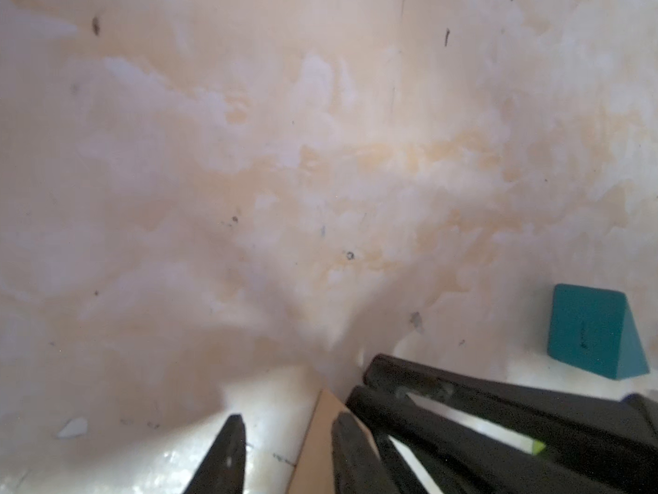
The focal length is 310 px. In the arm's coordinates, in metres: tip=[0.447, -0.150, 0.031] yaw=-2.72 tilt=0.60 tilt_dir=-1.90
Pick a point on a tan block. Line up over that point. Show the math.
Tan block: at (312, 472)
Where the gripper would land: (267, 405)
Gap right in the image ≈ 0.013 m
Gap up in the image ≈ -0.021 m
Image right, in the arm's axes = (cos(yaw), sin(yaw)) = (cos(-2.72), sin(-2.72)) = (-0.912, -0.409)
Image up, in the arm's axes = (-sin(yaw), cos(yaw)) = (0.409, -0.912)
Move = gap right × image right + gap up × image up = 0.013 × (-0.912, -0.409) + (-0.021) × (0.409, -0.912) = (-0.020, 0.014) m
Target = tip + move = (0.447, -0.150) + (-0.020, 0.014) = (0.427, -0.136) m
Distance to move = √((-0.020)² + 0.014²) = 0.024 m
Lined up already (within 0.02 m)? 0.024 ≥ 0.02, so no
